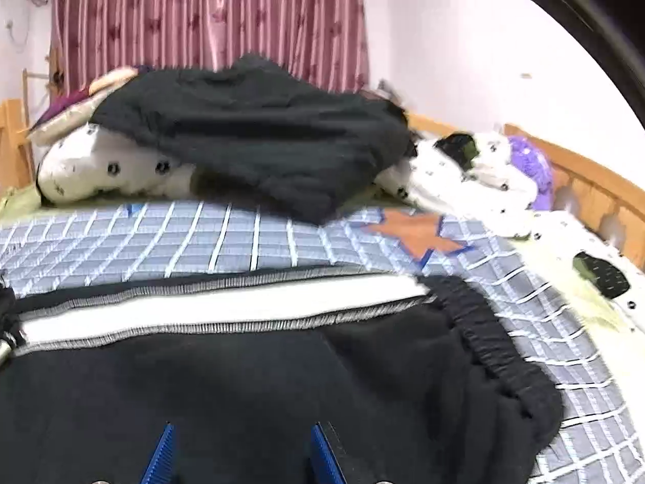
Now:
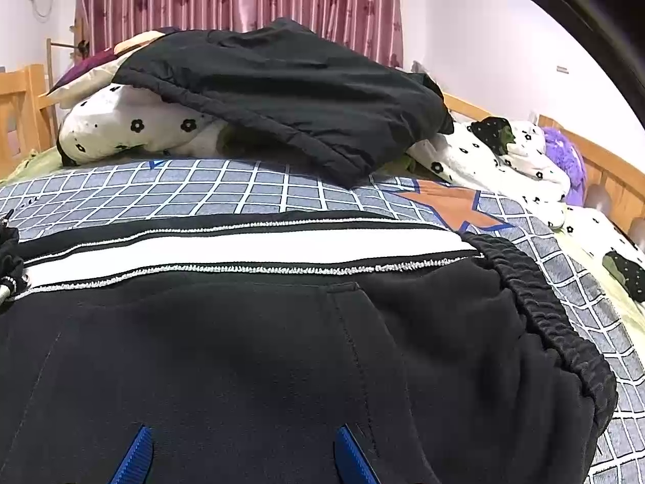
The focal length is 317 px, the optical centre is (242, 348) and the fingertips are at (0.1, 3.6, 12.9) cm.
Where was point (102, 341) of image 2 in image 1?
[103, 398]
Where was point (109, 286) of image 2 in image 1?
[104, 346]
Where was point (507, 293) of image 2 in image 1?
[455, 332]
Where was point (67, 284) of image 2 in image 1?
[65, 343]
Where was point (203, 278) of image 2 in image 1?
[186, 336]
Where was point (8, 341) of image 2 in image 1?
[13, 396]
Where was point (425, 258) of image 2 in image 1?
[381, 306]
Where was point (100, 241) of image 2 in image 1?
[91, 300]
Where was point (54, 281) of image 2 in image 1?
[52, 340]
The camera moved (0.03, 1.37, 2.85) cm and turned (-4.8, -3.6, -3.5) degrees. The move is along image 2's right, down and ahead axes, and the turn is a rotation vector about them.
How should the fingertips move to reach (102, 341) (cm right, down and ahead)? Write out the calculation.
Match in image 1: (103, 398)
Lens distortion: small
Without the rotation = (103, 398) rotated by (4.8, 3.6, 3.5) degrees = (125, 363)
Disparity in x = 125 - 102 = 23 px
Pixels from centre = 125 - 242 = -117 px
Depth = (focal length · move right - pixels from centre · move ahead) / disparity = (317 · 0.03 - (-117) · 2.85) / 23 = (9.51 - (-333.45)) / 23 = 342.96 / 23 = 14.9 cm
Right of the camera ≈ -7.1 cm
Down from the camera ≈ -0.4 cm
From the fingertips = (right, down, depth) - fingertips = (-7.1, -0.4, 14.9) - (0.1, 3.6, 12.9) = (-7.2, -4.0, 2.0) cm
Between the fingers? no
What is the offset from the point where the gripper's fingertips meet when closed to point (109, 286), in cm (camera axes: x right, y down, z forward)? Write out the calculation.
Match in image 1: (104, 346)
Lens distortion: too large to triangulate
Depth ≈ 17.5 cm
Right of the camera ≈ -8.0 cm
Down from the camera ≈ -3.7 cm
From the fingertips = (right, down, depth) - fingertips = (-8.0, -3.7, 17.5) - (0.1, 3.6, 12.9) = (-8.1, -7.3, 4.6) cm
Between the fingers? no
